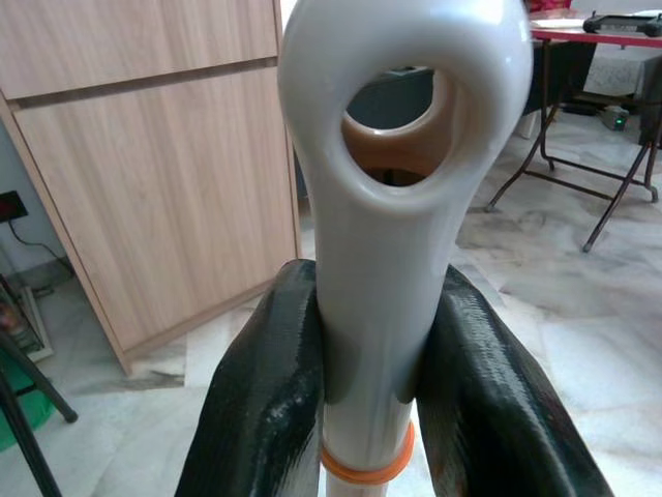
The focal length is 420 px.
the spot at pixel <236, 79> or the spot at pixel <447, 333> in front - the spot at pixel <447, 333>
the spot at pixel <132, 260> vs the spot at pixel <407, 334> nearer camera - the spot at pixel <407, 334>
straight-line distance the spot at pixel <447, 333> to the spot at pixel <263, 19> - 1.017 m
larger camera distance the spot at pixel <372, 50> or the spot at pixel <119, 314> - the spot at pixel <119, 314>
